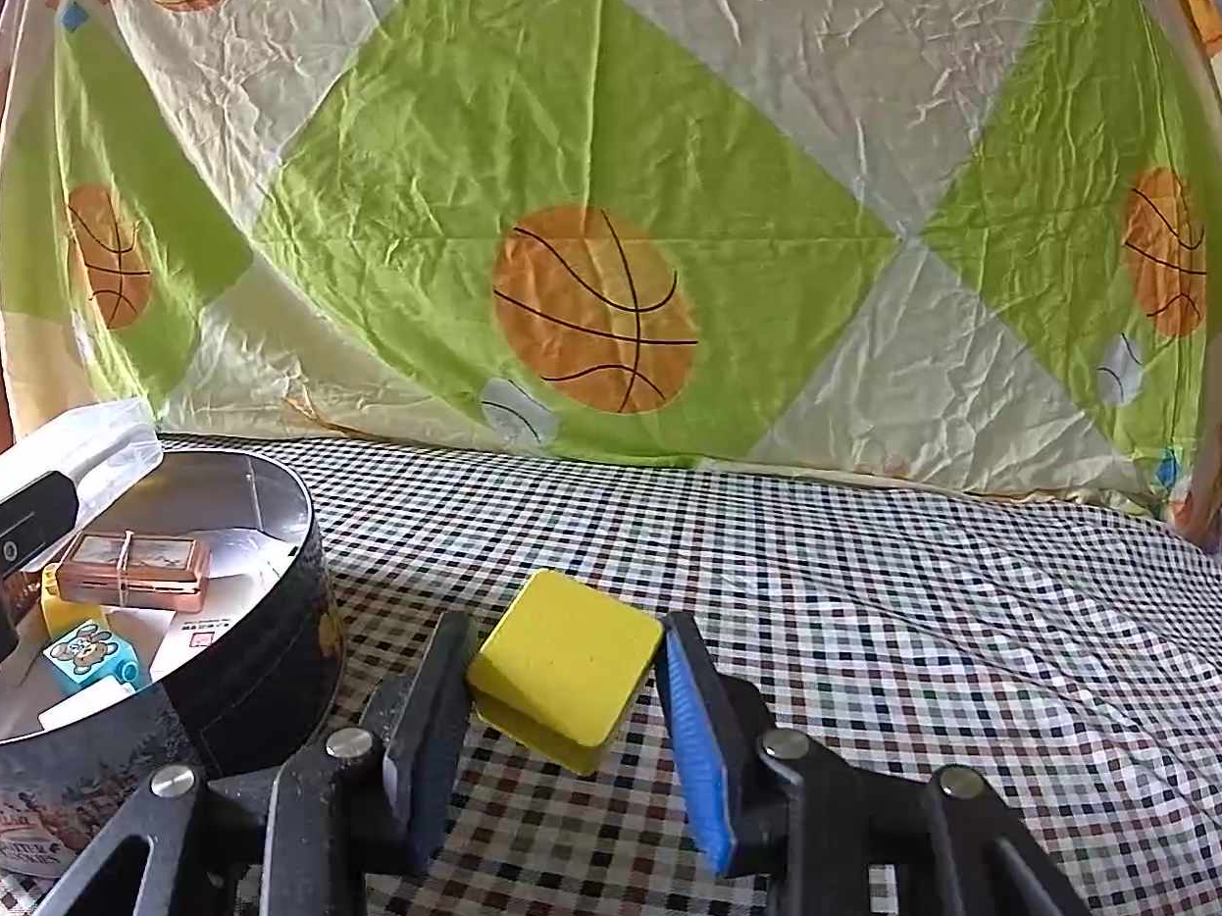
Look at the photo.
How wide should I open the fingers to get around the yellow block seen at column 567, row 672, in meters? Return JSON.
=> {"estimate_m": 0.029}
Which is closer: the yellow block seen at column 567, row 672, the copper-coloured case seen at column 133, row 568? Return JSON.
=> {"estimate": "yellow block"}
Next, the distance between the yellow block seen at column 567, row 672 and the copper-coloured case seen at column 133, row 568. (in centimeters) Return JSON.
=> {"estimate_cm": 21.9}
